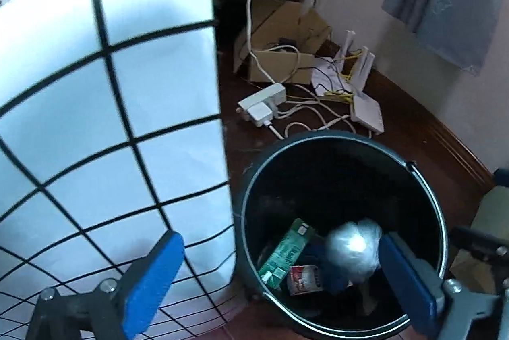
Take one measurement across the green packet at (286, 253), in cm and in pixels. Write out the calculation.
Physical size: about 4.1 cm
Opposite edges: (275, 246), (296, 260)
Size in the image = sqrt((296 - 275)^2 + (260 - 246)^2) = 25 px
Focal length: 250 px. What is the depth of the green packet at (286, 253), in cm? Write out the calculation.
Distance = focal length * physical size / size in the image = 250 * 4.1 / 25 = 41.0 cm
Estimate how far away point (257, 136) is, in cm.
60.4
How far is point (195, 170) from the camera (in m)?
0.11
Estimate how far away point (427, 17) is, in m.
0.42
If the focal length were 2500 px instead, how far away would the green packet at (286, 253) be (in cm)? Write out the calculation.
Distance = focal length * physical size / size in the image = 2500 * 4.1 / 25 = 410.0 cm
